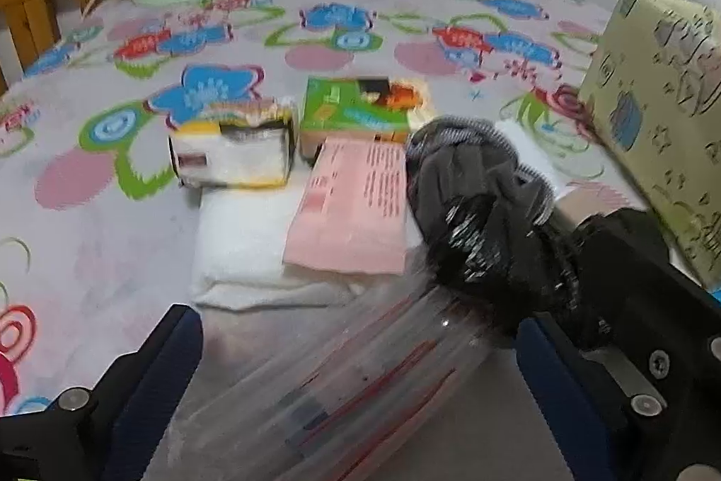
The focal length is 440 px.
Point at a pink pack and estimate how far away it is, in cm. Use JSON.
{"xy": [346, 225], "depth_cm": 14.9}
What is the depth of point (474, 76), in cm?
31.2
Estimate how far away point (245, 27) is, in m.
0.387
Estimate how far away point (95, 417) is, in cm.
6.5
